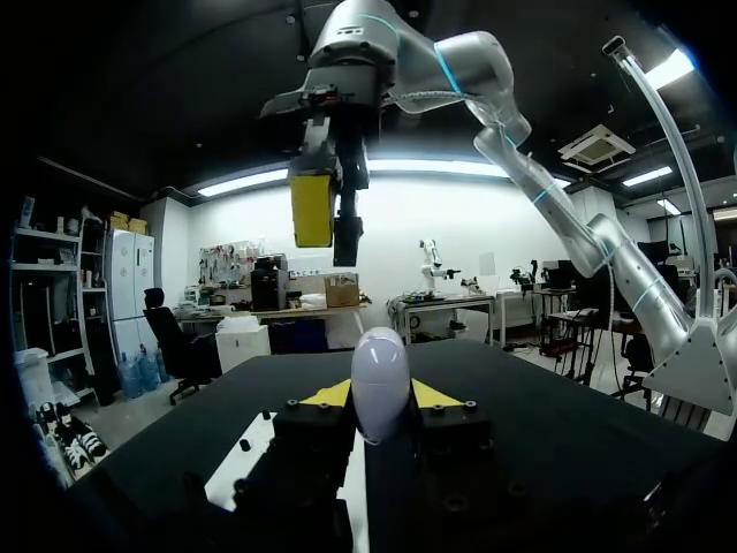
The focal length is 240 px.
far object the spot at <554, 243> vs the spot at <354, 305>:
the spot at <554, 243>
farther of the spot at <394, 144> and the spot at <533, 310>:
the spot at <533, 310>
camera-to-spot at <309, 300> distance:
2.54 metres
